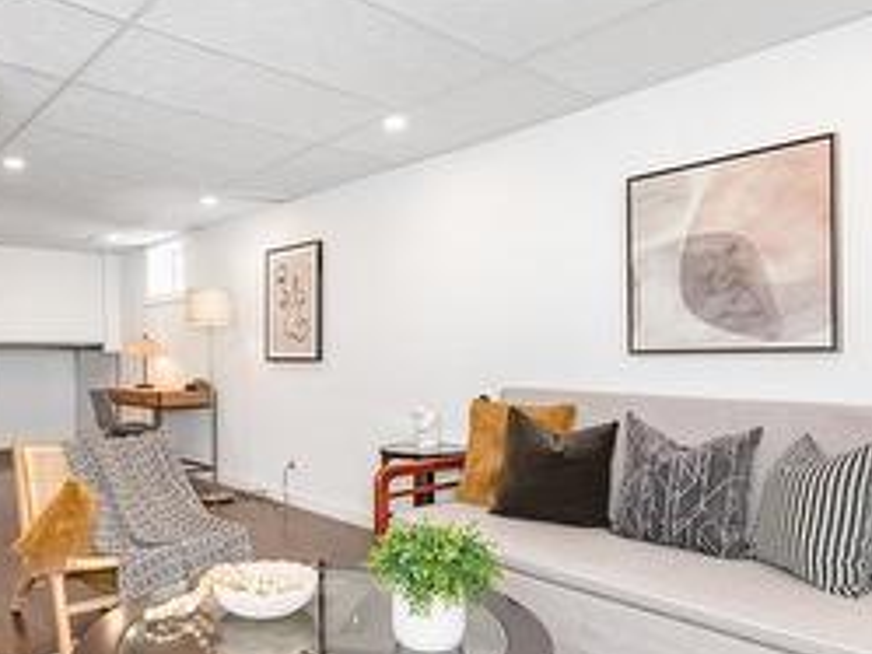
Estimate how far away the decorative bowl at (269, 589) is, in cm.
192.9
